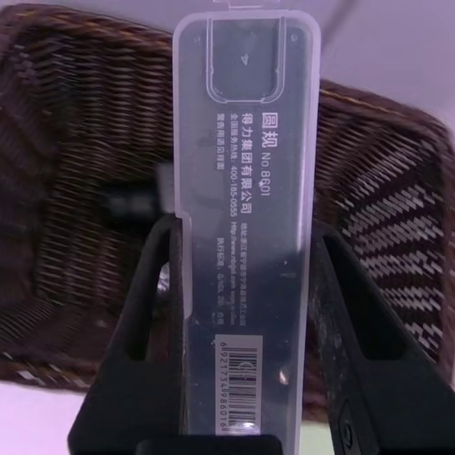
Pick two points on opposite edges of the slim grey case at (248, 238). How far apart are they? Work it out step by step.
True span ≈ 4.0 cm
Edges: (182, 238), (309, 238)
Span in pixels = 309 - 182 = 127 px
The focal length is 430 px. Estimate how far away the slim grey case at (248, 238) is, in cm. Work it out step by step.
Depth = focal length · true span / span in pixels = 430 · 4.0 / 127 = 13.5 cm
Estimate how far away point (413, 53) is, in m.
0.24
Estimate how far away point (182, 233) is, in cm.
13.8
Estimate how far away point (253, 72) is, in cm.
12.7
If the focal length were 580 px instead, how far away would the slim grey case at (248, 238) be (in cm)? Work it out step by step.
Depth = focal length · true span / span in pixels = 580 · 4.0 / 127 = 18.3 cm
